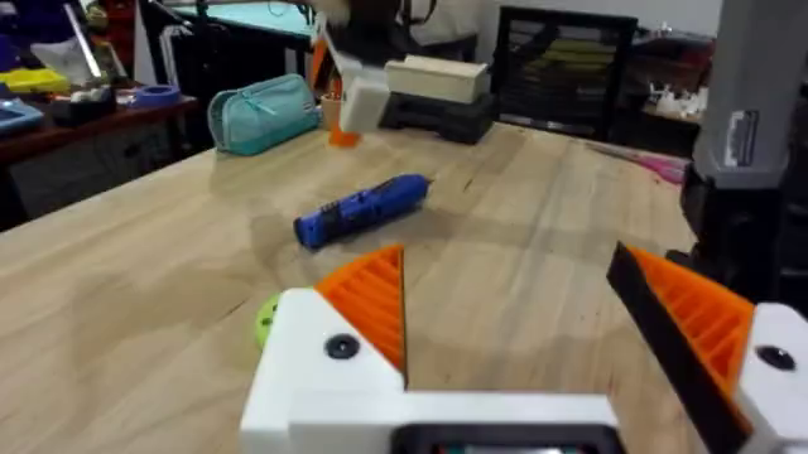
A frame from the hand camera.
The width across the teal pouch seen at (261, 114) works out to 10.8 cm.
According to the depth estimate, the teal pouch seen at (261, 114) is 76.6 cm from the camera.
